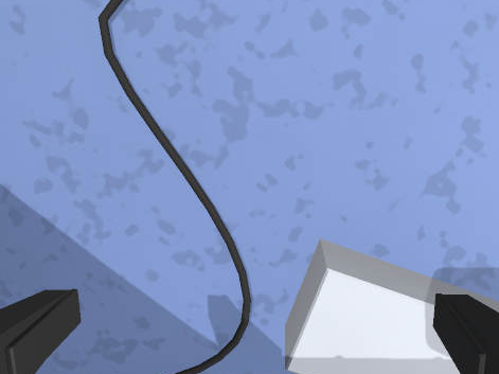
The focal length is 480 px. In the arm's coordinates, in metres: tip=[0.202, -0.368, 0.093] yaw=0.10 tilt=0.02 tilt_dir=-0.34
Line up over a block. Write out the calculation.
Block: pixel (393, 336)
Where the gripper would land: (266, 225)
Gap right in the image ≈ 0.047 m
Gap up in the image ≈ -0.032 m
Image right, in the arm's axes = (cos(yaw), sin(yaw)) = (cos(0.10), sin(0.10)) = (0.995, 0.100)
Image up, in the arm's axes = (-sin(yaw), cos(yaw)) = (-0.100, 0.995)
Move = gap right × image right + gap up × image up = 0.047 × (0.995, 0.100) + (-0.032) × (-0.100, 0.995) = (0.050, -0.027) m
New position = tip + move = (0.202, -0.368) + (0.050, -0.027) = (0.252, -0.395) m
Length of the move = √(0.050² + (-0.027)²) = 0.057 m
Lined up before the move (within 0.02 m)? 0.057 ≥ 0.02, so no
